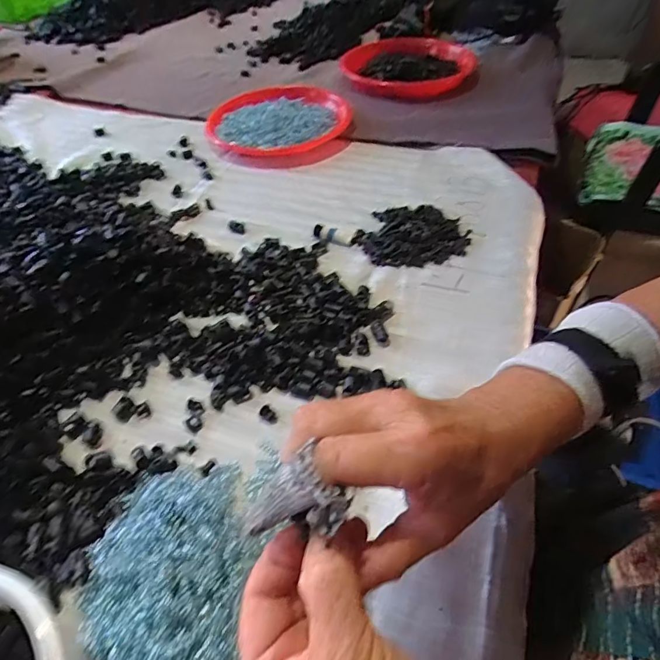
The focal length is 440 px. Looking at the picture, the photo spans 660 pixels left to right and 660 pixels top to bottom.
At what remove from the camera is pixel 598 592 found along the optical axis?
0.303 metres

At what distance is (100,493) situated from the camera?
0.324 m

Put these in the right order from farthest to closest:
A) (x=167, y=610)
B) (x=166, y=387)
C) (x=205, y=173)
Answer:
(x=205, y=173), (x=166, y=387), (x=167, y=610)

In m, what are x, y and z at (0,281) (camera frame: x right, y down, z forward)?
(-0.302, -0.045, 0.404)

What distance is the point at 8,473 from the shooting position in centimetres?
32.1

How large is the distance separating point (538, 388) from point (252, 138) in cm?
56.6

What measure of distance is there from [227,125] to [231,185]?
0.125m

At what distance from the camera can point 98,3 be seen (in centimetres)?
102.1

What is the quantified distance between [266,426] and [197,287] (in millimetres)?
175

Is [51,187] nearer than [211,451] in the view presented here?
No

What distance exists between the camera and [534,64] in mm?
648

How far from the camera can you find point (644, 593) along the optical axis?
0.863 ft

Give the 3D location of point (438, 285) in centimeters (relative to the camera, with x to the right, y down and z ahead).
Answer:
(11.2, -4.5, 45.1)

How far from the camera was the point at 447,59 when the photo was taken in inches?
26.52

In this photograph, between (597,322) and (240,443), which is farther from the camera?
(240,443)

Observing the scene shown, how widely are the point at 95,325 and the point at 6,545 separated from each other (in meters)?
0.196

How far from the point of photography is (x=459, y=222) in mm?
502

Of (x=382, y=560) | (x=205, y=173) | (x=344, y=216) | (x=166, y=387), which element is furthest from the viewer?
(x=205, y=173)

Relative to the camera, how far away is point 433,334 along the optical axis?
16.20 inches

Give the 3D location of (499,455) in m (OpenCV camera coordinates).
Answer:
(0.079, 0.058, 0.205)

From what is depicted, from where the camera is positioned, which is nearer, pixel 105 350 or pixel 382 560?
pixel 382 560

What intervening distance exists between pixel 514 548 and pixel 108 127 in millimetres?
834

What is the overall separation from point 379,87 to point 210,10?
2.259ft
